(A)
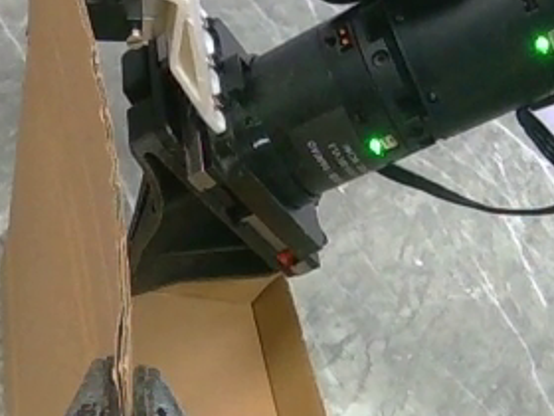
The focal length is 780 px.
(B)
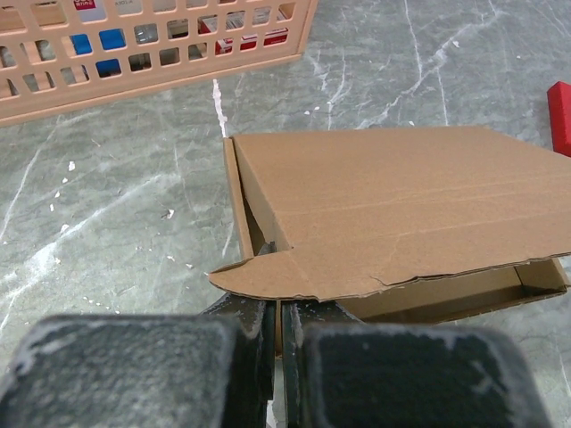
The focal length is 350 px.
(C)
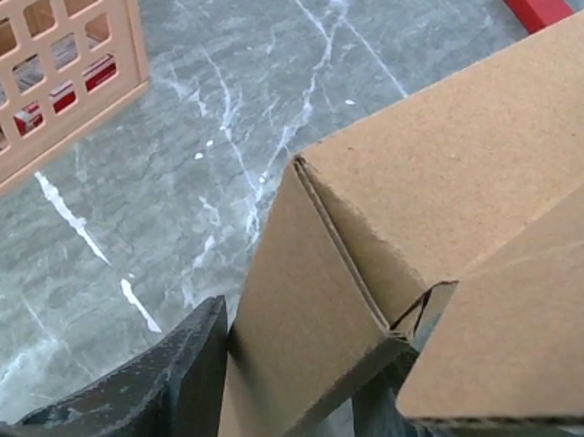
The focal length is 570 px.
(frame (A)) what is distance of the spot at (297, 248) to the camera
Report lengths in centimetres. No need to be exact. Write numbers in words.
thirty-one centimetres

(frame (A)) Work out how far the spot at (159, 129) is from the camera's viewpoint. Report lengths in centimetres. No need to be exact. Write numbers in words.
twenty-six centimetres

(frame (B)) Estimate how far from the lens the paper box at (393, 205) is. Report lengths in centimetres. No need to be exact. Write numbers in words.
fourteen centimetres

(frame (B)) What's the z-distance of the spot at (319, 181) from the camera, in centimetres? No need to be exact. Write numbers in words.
sixteen centimetres

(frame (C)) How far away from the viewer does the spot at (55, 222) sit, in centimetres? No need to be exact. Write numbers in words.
twenty-six centimetres

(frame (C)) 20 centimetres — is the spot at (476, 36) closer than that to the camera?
nope

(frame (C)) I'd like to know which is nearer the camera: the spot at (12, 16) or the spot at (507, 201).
the spot at (507, 201)

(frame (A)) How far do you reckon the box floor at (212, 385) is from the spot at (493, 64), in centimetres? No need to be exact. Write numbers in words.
eighteen centimetres

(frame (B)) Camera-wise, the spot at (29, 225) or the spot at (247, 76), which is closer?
the spot at (29, 225)

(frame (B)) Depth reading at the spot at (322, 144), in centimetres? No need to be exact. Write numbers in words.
twenty centimetres

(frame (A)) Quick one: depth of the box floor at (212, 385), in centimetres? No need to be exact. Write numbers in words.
thirty-five centimetres

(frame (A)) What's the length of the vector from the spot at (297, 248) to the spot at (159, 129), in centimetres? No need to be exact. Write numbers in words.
eight centimetres

